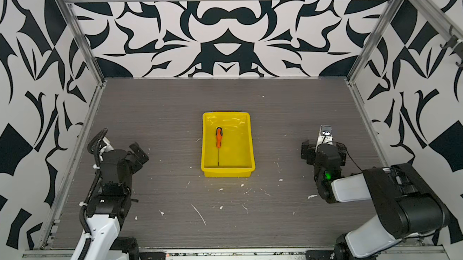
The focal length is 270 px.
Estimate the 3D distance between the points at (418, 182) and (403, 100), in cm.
55.0
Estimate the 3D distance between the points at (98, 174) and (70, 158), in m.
0.515
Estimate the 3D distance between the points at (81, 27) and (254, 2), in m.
0.695
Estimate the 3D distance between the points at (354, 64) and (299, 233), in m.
0.803
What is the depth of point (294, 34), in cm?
110.9
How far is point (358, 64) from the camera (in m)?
1.195
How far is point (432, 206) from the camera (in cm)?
46.8
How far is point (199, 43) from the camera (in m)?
1.146
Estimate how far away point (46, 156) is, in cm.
89.9
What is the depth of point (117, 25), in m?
1.067
